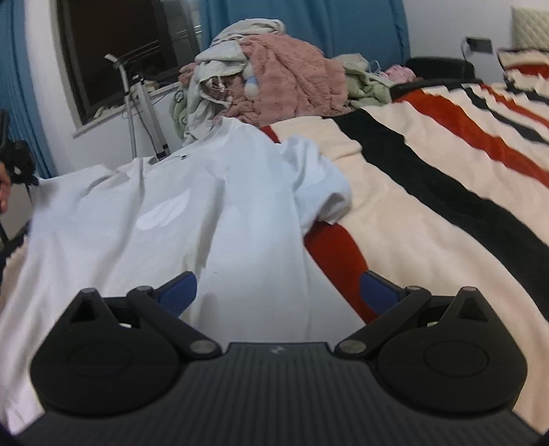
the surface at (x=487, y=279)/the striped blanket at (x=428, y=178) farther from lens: striped blanket at (x=428, y=178)
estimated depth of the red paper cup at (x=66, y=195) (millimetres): no red paper cup in this image
